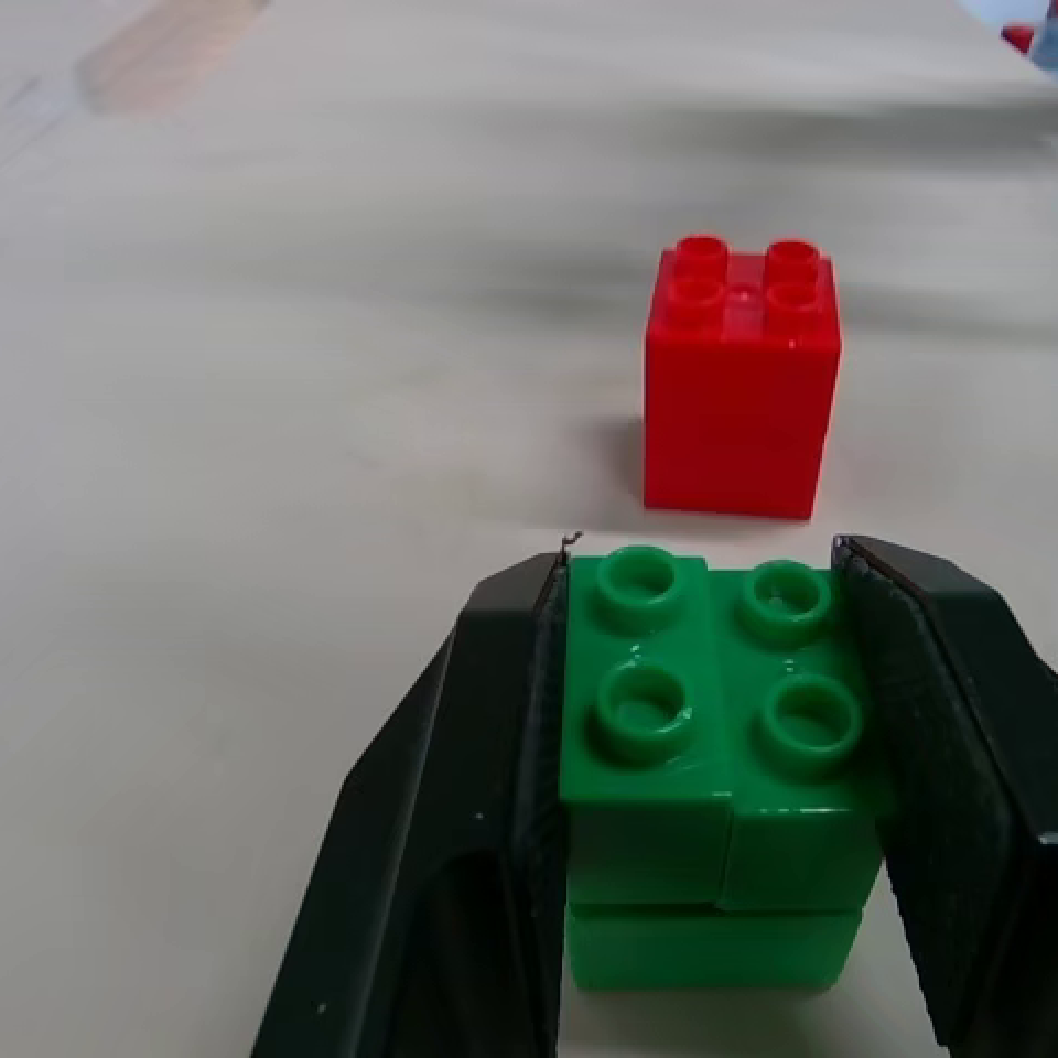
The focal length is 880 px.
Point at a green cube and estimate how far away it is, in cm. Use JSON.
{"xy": [721, 726], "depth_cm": 8.0}
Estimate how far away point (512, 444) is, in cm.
16.9
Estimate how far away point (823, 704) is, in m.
0.080
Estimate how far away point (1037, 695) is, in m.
0.066
